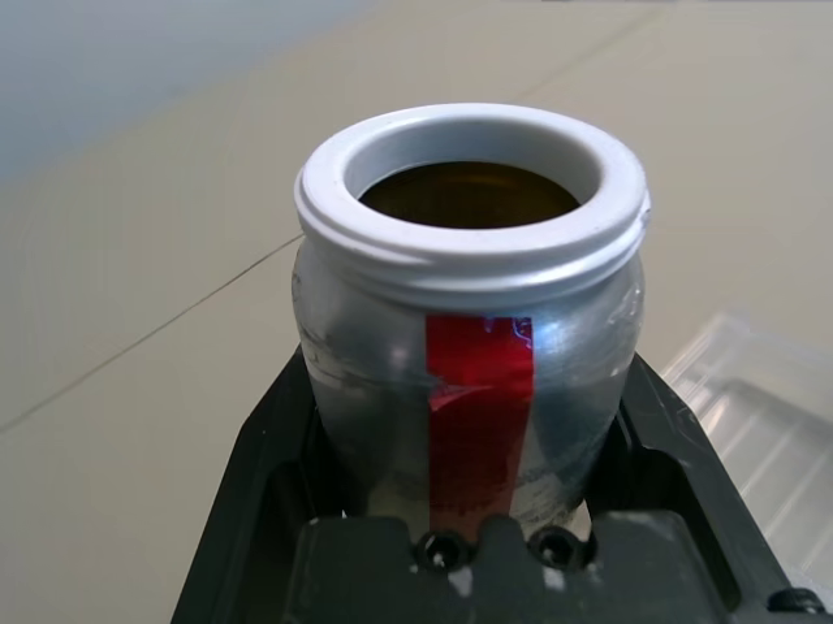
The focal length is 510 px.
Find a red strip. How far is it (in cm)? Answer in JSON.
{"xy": [478, 356], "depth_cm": 6.2}
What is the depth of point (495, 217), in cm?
9.1
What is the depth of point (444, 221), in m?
0.092
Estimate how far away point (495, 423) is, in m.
0.066
